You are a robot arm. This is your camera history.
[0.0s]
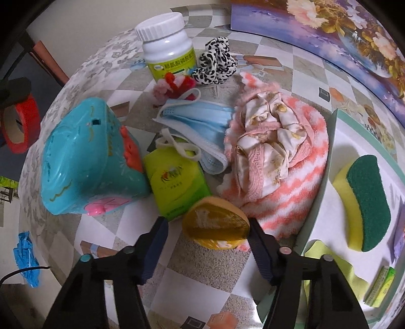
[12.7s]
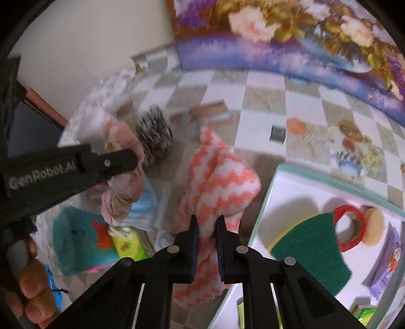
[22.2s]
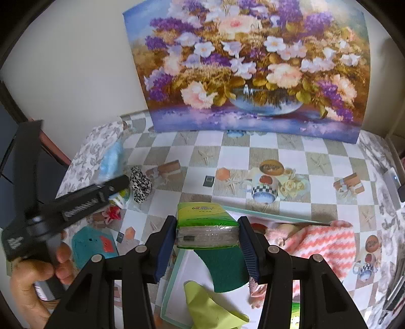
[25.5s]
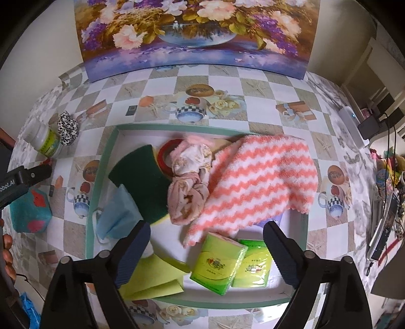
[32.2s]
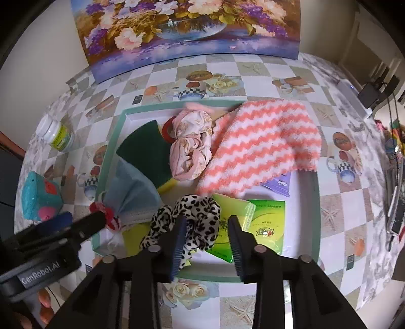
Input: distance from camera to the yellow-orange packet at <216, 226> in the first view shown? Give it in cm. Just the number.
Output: 10.1
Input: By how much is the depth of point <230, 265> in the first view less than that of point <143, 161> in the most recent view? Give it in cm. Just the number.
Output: 6.2
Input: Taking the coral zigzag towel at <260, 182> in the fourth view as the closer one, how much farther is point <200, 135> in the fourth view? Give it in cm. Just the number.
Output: 3.5
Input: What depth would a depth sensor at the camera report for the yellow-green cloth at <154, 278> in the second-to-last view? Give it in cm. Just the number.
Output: 14.1
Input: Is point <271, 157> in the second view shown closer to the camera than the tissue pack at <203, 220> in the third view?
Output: No.
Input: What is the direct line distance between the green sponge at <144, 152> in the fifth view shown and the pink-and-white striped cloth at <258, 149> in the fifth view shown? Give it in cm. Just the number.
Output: 14.4
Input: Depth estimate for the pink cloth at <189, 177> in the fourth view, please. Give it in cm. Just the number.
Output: 16.2
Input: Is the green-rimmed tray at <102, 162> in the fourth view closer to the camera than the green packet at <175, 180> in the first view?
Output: No.
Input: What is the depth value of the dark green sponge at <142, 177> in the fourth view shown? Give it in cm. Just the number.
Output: 18.1
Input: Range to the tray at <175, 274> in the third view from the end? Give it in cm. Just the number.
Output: 22.4
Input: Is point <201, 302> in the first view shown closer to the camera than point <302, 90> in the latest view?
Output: Yes.
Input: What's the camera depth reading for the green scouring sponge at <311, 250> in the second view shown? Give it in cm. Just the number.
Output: 10.6
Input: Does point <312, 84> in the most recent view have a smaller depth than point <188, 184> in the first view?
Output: No.
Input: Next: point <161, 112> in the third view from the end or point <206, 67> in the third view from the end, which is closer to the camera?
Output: point <206, 67> in the third view from the end
